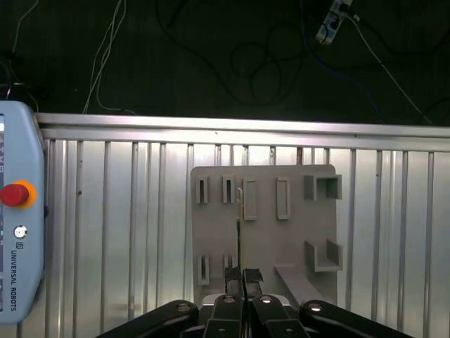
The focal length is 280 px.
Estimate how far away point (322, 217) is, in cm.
40.0
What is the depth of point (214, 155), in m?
0.405
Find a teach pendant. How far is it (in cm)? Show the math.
Pixel: (17, 211)
Opposite edges: (22, 103), (22, 320)
Span in the image = 320 - 103 = 217 px
True span: about 28.8 cm
Distance from the camera = focal length * true span / span in the image = 280 * 28.8 / 217 = 37.2 cm
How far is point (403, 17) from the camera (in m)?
1.264
